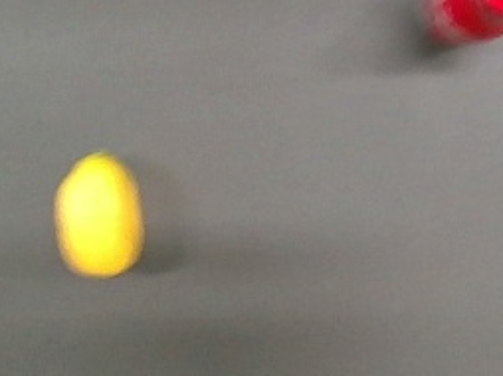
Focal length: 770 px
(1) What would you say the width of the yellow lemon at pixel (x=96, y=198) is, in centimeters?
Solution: 5.8 centimeters
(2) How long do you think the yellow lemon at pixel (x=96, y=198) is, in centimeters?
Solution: 8.5 centimeters
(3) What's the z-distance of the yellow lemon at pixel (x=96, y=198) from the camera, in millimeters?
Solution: 514 millimeters
